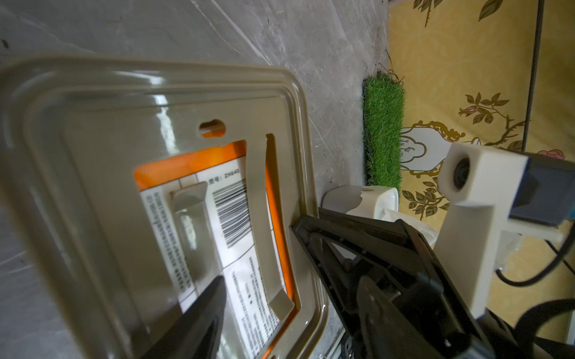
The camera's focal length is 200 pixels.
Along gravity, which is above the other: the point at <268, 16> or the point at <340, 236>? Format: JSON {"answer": "point at <340, 236>"}
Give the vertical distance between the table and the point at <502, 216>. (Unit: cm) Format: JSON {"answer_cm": 19.7}
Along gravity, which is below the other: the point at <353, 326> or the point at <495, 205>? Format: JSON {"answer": "point at <353, 326>"}
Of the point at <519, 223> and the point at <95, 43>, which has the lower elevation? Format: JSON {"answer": "point at <95, 43>"}
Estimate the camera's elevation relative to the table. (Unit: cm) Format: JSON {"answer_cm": 18.1}
